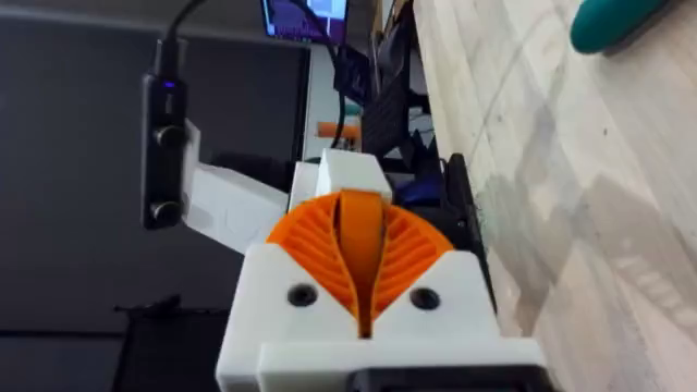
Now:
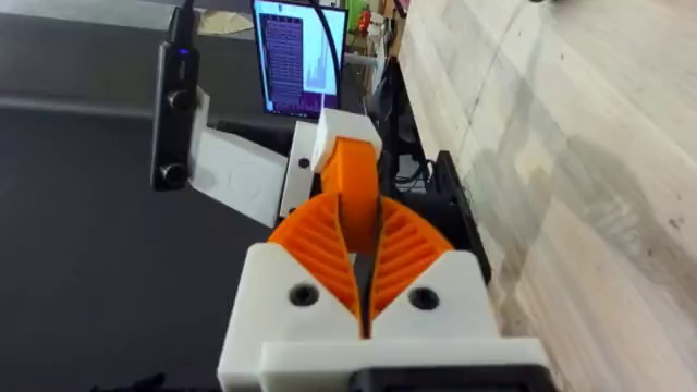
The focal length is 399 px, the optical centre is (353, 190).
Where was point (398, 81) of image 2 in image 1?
[411, 31]
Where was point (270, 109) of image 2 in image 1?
[272, 33]
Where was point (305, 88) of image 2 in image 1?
[309, 9]
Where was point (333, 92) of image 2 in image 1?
[341, 16]
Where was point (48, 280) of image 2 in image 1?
[63, 203]
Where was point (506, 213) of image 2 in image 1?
[518, 261]
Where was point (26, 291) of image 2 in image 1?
[44, 213]
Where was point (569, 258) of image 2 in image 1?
[579, 351]
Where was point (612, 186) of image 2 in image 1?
[638, 312]
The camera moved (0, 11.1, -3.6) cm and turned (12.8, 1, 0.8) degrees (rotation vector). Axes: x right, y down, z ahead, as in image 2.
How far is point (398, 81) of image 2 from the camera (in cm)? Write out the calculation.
Same point in image 1: (411, 31)
Lens distortion: small
Without the rotation = (411, 31) rotated by (-12.8, -1, -0.8) degrees = (399, 127)
Shift in y = 127 - 81 = 46 px
Pixels from centre = 127 - 190 = -63 px
Depth = (focal length · move down - pixels from centre · move ahead) / shift = (399 · 11.1 - (-63) · (-3.6)) / 46 = (4428.9 - 226.8) / 46 = 4202.1 / 46 = 91.4 cm
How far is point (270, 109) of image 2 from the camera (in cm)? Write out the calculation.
Same point in image 1: (272, 33)
Lens distortion: small
Without the rotation = (272, 33) rotated by (-12.8, -1, -0.8) degrees = (268, 130)
Shift in y = 130 - 109 = 21 px
Pixels from centre = 130 - 190 = -60 px
Depth = (focal length · move down - pixels from centre · move ahead) / shift = (399 · 11.1 - (-60) · (-3.6)) / 21 = (4428.9 - 216) / 21 = 4212.9 / 21 = 200.6 cm
